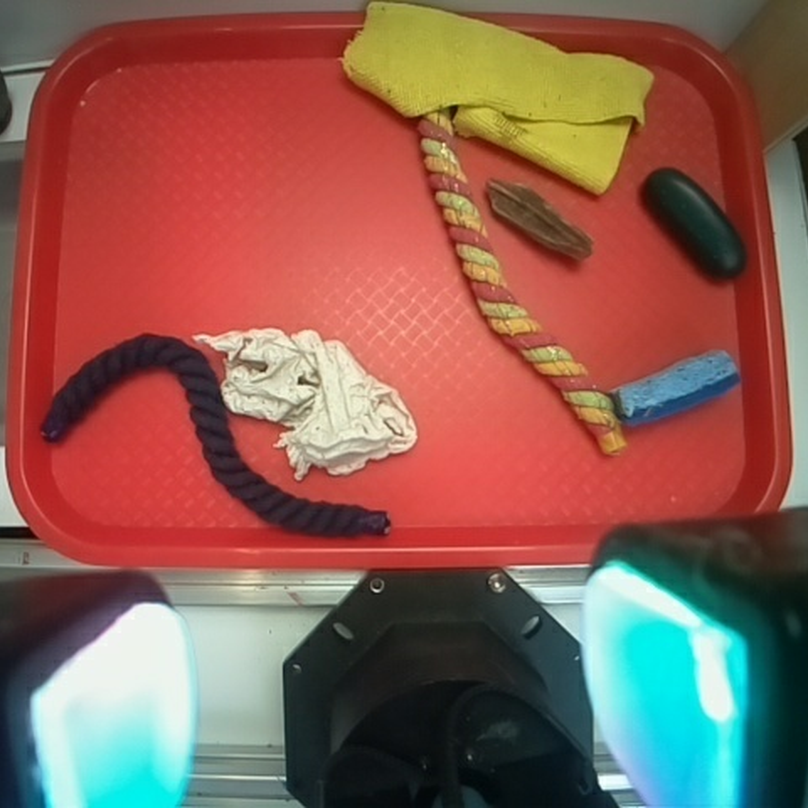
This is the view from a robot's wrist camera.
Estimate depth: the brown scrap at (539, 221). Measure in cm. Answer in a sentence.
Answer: The distance between the lens and the brown scrap at (539, 221) is 28.5 cm.
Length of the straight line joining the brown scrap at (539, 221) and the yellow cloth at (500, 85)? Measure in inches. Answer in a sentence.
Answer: distance from the brown scrap at (539, 221) to the yellow cloth at (500, 85) is roughly 2.9 in
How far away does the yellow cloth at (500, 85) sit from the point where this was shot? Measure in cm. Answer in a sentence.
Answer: The depth of the yellow cloth at (500, 85) is 28.2 cm.
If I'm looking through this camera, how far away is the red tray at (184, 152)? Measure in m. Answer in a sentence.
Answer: From where the picture was taken, the red tray at (184, 152) is about 0.294 m away.
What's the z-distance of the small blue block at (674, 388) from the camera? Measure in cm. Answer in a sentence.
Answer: Looking through the camera, the small blue block at (674, 388) is about 27.5 cm away.
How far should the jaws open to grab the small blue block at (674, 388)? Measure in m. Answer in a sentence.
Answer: To fit around the small blue block at (674, 388), the fingers should spread 0.024 m.
